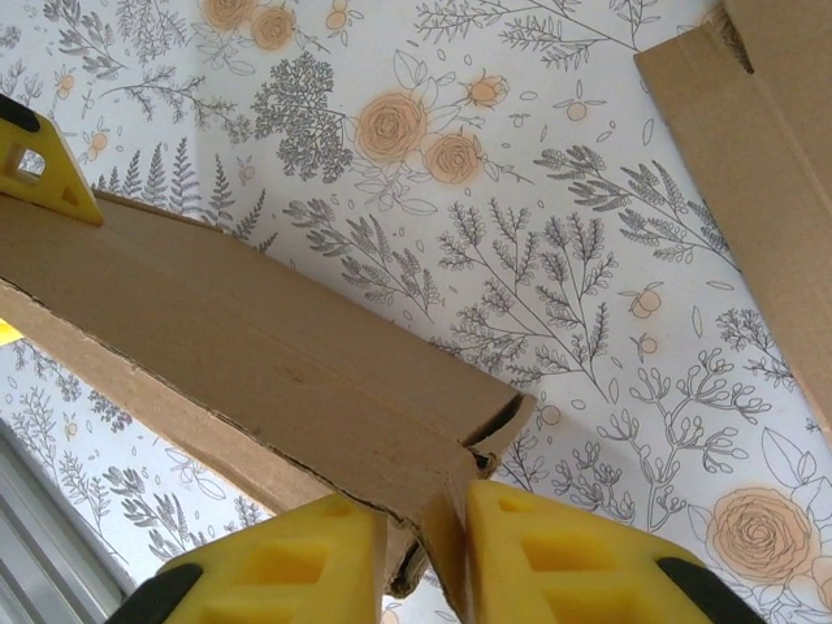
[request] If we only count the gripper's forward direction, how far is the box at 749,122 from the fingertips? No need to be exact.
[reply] 6 in
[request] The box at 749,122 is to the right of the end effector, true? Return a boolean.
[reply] true
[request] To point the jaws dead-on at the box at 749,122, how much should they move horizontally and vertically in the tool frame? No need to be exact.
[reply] 6 in right and 2 in up
